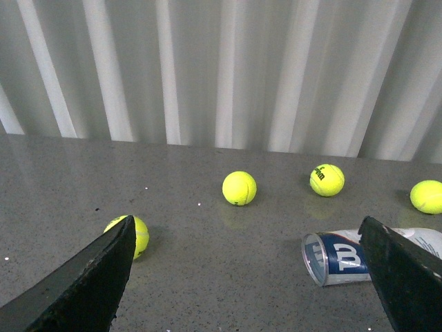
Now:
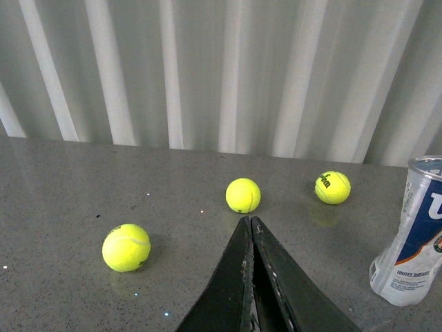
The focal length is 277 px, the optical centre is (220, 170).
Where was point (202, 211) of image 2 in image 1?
[199, 204]
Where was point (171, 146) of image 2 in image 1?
[169, 142]
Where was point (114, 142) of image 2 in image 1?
[112, 139]
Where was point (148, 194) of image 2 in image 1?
[146, 187]
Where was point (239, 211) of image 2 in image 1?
[236, 203]
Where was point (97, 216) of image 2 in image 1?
[96, 209]
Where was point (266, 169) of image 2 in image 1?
[262, 163]
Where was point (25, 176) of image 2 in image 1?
[24, 172]
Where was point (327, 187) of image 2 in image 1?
[321, 179]
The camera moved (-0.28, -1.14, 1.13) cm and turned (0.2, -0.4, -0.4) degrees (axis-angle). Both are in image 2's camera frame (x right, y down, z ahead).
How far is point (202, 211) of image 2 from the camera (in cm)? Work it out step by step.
In image 1: (199, 204)
Lens distortion: small
With the camera's turn undone = (199, 204) rotated by (-0.2, 0.4, 0.4) degrees = (201, 205)
Disparity in y = 205 - 211 = -6 px, too small to triangulate
Estimated depth ≈ 53.8 cm
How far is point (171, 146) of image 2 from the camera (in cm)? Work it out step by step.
In image 1: (169, 142)
Lens distortion: small
With the camera's turn undone = (169, 142) rotated by (-0.2, 0.4, 0.4) degrees = (171, 143)
Disparity in y = 143 - 146 = -3 px, too small to triangulate
Estimated depth ≈ 77.2 cm
